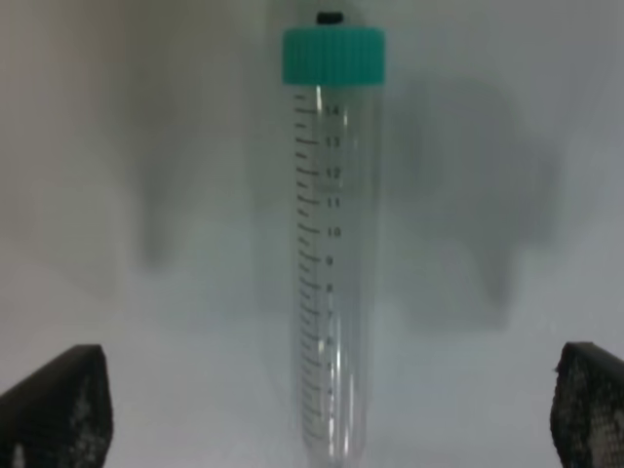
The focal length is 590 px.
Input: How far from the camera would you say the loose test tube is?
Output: Somewhere near 15.9 cm.
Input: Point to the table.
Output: (147, 146)
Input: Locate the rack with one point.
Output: I can't see the rack here.
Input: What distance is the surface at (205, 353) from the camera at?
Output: Maybe 16.5 cm.
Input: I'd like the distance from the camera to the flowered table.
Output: I don't see any flowered table in this image.
